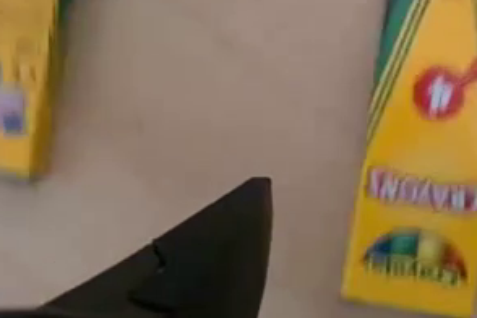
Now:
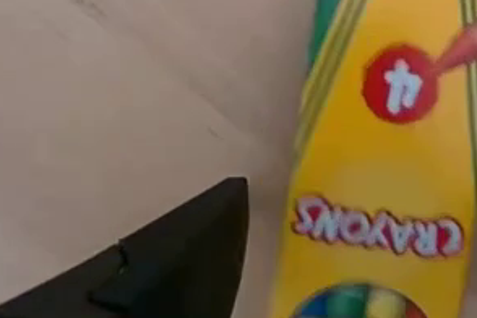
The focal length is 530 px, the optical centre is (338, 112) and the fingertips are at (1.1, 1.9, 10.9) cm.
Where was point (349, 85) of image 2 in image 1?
[403, 94]
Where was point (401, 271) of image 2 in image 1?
[441, 221]
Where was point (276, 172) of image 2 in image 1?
[354, 152]
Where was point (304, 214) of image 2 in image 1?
[373, 180]
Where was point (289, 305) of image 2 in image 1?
[363, 244]
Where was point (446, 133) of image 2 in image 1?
[470, 126]
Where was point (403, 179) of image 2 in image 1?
[441, 157]
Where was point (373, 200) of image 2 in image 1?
[422, 171]
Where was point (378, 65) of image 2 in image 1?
[423, 81]
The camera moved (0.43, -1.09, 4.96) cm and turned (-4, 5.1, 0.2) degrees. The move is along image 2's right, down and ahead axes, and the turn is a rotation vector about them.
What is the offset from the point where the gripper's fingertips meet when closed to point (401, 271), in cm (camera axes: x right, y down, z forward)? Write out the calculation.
Match in image 1: (441, 221)
Lens distortion: small
Corrected for the turn = (441, 221) rotated by (4, -5.1, -0.2) degrees = (392, 181)
Shift in y = 181 - 271 = -90 px
Pixels from centre = 181 - 112 = 69 px
Depth = (focal length * move down - pixels from centre * move ahead) / shift = (530 * (-1.09) - 69 * 4.96) / (-90) = (-577.7 - 342.24) / (-90) = -919.94 / (-90) = 10.2 cm
Right of the camera = (x - centre x) * depth / focal length = (401 - 338) * 10.2 / 530 = 1.2 cm
Down from the camera = (y - centre y) * depth / focal length = (271 - 112) * 10.2 / 530 = 3.1 cm
Offset = (right, down, depth) - fingertips = (1.2, 3.1, 10.2) - (1.1, 1.9, 10.9) = (0.1, 1.2, -0.7) cm
Would closing now pinch that exact spot? yes
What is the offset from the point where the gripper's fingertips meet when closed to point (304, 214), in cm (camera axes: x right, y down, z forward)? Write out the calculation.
Match in image 1: (373, 180)
Lens distortion: small
Corrected for the turn = (373, 180) rotated by (4, -5.1, -0.2) degrees = (326, 143)
Shift in y = 143 - 214 = -71 px
Pixels from centre = 143 - 112 = 31 px
Depth = (focal length * move down - pixels from centre * move ahead) / shift = (530 * (-1.09) - 31 * 4.96) / (-71) = (-577.7 - 153.76) / (-71) = -731.46 / (-71) = 10.3 cm
Right of the camera = (x - centre x) * depth / focal length = (304 - 338) * 10.3 / 530 = -0.7 cm
Down from the camera = (y - centre y) * depth / focal length = (214 - 112) * 10.3 / 530 = 2.0 cm
Offset = (right, down, depth) - fingertips = (-0.7, 2.0, 10.3) - (1.1, 1.9, 10.9) = (-1.8, 0.1, -0.6) cm
Would closing now pinch that exact spot? yes
